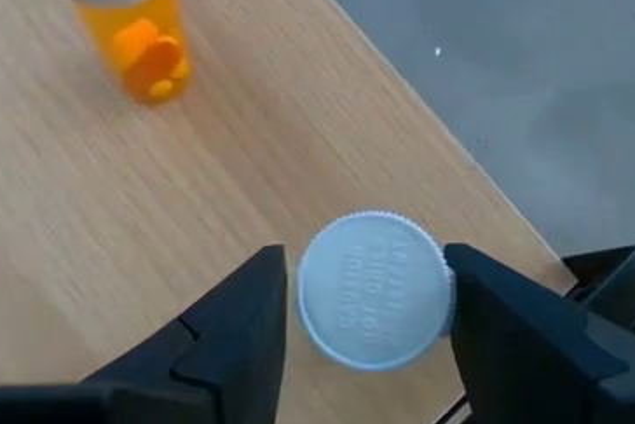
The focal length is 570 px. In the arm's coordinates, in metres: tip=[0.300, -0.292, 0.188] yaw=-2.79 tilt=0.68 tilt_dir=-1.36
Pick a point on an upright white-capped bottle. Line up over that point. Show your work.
Upright white-capped bottle: pixel (374, 290)
Spot straight below the gripper: (373, 266)
Offset right in the image ≈ -0.003 m
Offset up in the image ≈ -0.005 m
Image right, in the arm's axes = (cos(yaw), sin(yaw)) = (cos(-2.79), sin(-2.79)) = (-0.939, -0.344)
Image up, in the arm's axes = (-sin(yaw), cos(yaw)) = (0.344, -0.939)
Move = offset right * image right + offset up * image up = -0.003 * (-0.939, -0.344) + (-0.005) * (0.344, -0.939) = (0.001, 0.006) m
New position = tip + move = (0.300, -0.292) + (0.001, 0.006) = (0.301, -0.286) m
Distance to move = sqrt(0.001^2 + 0.006^2) = 0.006 m
Lined up already (within 0.02 m)? 0.006 < 0.02, so yes
